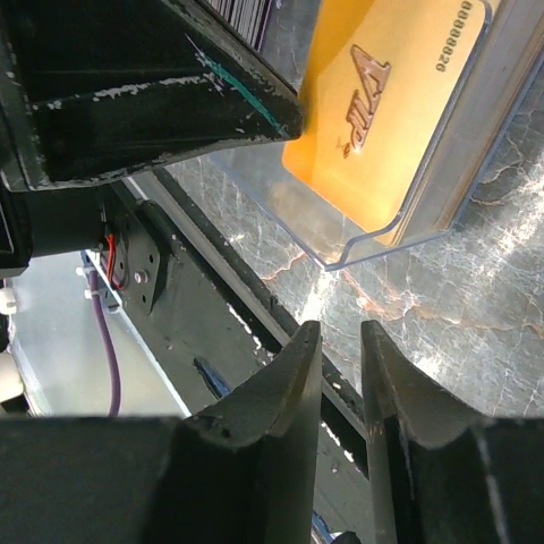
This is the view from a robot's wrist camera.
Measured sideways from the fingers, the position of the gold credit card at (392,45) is 0.015 meters right.
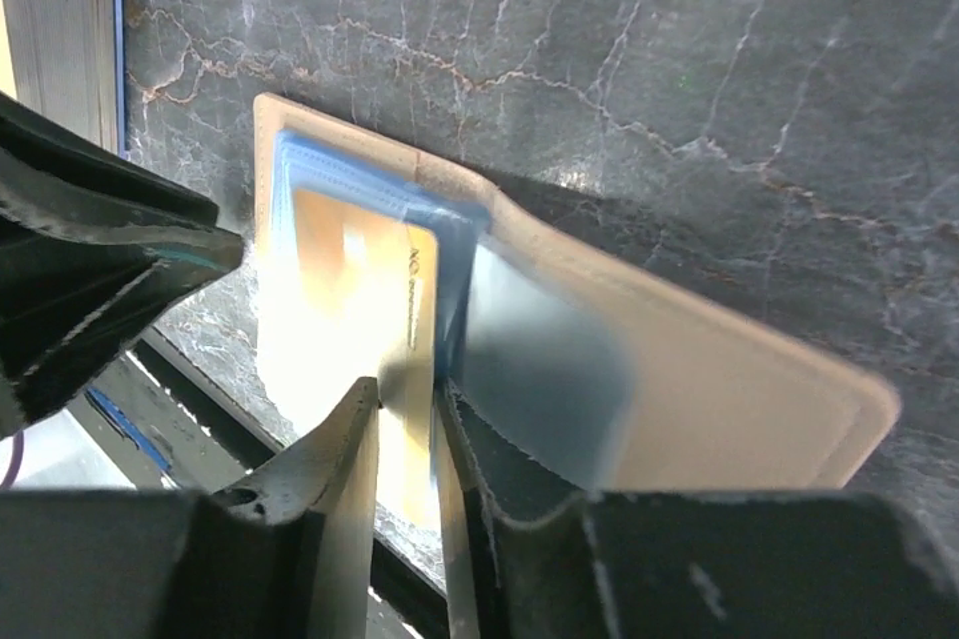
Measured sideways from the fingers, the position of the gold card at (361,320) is 0.013 meters left.
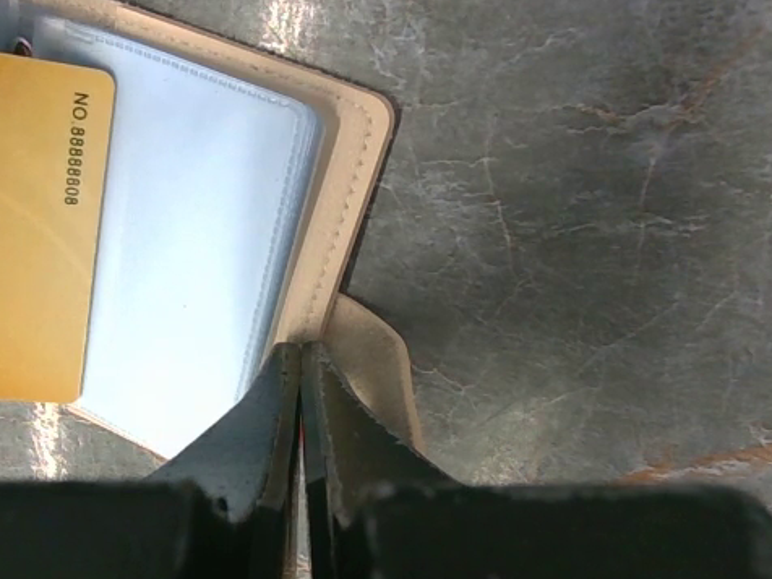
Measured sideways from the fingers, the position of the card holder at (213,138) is 0.018 meters left.
